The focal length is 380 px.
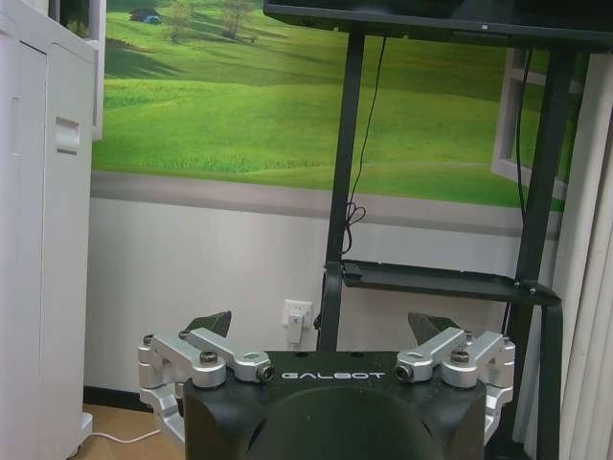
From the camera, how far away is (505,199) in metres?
1.09

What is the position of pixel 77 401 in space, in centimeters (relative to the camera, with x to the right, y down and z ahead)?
(-57.4, 43.1, 95.3)

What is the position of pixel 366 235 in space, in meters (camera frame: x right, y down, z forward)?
(0.194, 0.008, 1.127)

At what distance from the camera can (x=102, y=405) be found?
1.24m

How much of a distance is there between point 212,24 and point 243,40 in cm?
10.5

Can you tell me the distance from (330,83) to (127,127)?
62.9 centimetres

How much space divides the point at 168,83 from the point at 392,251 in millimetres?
839

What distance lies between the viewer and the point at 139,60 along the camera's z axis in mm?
1120

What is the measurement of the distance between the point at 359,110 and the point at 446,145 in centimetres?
27.1

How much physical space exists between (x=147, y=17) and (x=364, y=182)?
80.9 cm

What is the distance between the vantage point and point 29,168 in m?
0.71

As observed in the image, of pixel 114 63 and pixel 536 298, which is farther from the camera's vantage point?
pixel 114 63

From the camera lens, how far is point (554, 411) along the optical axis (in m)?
0.85

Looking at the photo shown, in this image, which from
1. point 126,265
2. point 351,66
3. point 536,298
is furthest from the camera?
point 126,265

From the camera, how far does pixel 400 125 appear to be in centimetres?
108.5

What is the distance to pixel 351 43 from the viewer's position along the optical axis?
933 millimetres

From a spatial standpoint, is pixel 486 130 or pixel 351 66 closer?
pixel 351 66

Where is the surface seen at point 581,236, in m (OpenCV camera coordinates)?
(0.715, 0.009, 0.948)

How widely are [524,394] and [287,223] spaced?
871 mm

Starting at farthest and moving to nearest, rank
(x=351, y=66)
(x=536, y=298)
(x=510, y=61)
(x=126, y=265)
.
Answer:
1. (x=126, y=265)
2. (x=510, y=61)
3. (x=351, y=66)
4. (x=536, y=298)

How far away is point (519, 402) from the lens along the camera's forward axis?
1.11 metres

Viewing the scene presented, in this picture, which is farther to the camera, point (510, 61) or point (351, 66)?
point (510, 61)

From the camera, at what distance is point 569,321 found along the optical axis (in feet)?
3.19
